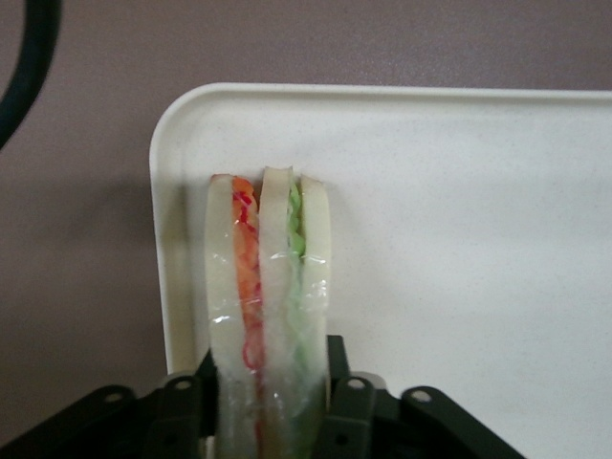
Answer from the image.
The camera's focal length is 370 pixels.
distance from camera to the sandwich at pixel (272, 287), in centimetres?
12.8
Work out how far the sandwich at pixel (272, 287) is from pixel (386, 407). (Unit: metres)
0.052
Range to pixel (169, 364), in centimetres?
18.7
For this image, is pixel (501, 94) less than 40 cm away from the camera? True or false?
True.
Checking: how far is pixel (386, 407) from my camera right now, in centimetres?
11.1
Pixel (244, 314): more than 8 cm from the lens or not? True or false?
True.
